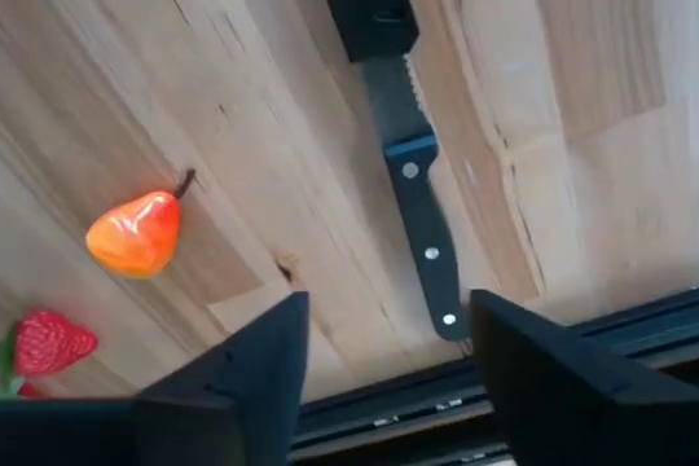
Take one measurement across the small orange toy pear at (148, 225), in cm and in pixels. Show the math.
Real size ≈ 2.9 cm
Edges: (135, 199), (168, 263)
Size in pixels = √((168 - 135)² + (263 - 199)²) = 72 px
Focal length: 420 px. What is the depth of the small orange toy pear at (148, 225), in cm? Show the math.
Depth = focal length × real size / size in pixels = 420 × 2.9 / 72 = 16.9 cm
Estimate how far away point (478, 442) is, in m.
0.224
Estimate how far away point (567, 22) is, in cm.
13.7
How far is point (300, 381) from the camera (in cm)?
9.3
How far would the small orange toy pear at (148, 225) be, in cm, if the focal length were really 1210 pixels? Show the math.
Depth = focal length × real size / size in pixels = 1210 × 2.9 / 72 = 48.7 cm
